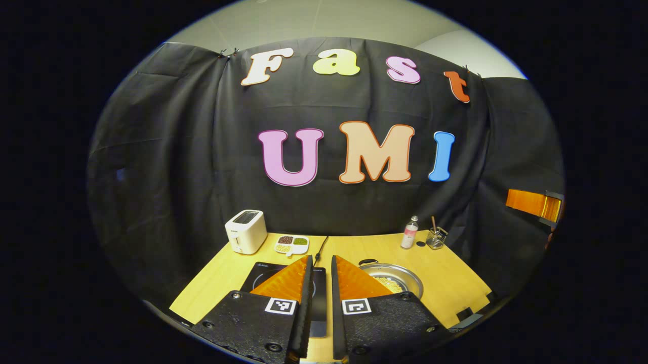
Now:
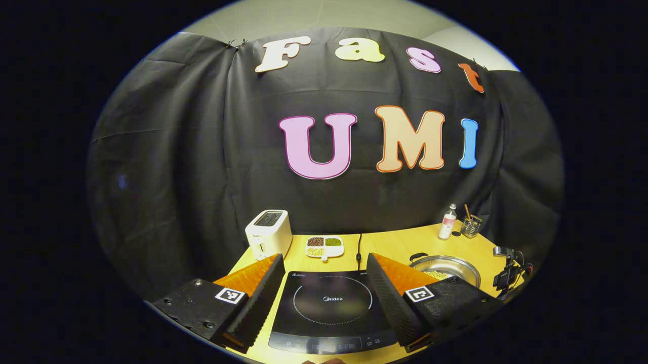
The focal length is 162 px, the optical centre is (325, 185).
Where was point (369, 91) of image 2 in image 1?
[339, 106]
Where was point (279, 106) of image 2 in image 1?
[259, 119]
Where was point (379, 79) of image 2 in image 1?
[351, 94]
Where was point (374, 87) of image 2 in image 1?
[344, 102]
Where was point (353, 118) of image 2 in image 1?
[320, 133]
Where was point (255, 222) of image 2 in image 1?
[234, 220]
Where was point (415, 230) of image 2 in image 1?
[380, 237]
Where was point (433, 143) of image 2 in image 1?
[399, 157]
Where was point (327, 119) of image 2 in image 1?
[297, 134]
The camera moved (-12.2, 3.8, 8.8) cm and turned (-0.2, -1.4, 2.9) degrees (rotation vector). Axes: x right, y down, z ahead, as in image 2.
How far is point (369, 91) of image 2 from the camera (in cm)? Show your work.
Same point in image 1: (339, 106)
Lens distortion: too large to triangulate
Depth by eye ≈ 53.1 cm
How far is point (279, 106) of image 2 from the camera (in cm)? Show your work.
Same point in image 1: (259, 119)
Lens distortion: too large to triangulate
Depth by eye ≈ 59.3 cm
